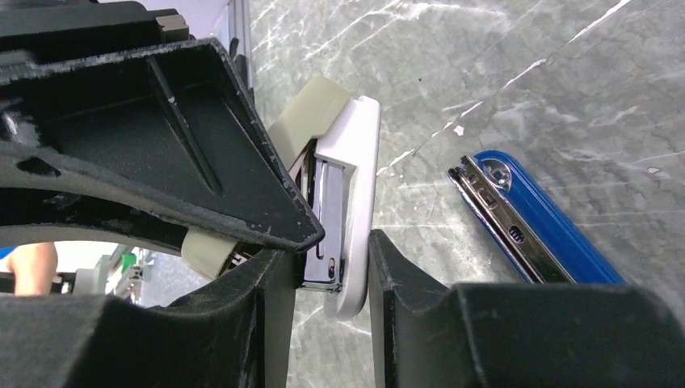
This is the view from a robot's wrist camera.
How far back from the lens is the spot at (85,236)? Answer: About 5.3 inches from the camera.
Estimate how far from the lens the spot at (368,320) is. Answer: Maybe 10.2 inches.
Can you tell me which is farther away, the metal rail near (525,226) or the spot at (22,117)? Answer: The metal rail near (525,226), by depth.
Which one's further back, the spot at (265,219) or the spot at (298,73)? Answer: The spot at (298,73) is the more distant one.
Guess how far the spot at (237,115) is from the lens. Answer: It's roughly 5.0 inches from the lens.
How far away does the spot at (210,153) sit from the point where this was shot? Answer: The spot at (210,153) sits about 4.7 inches away.
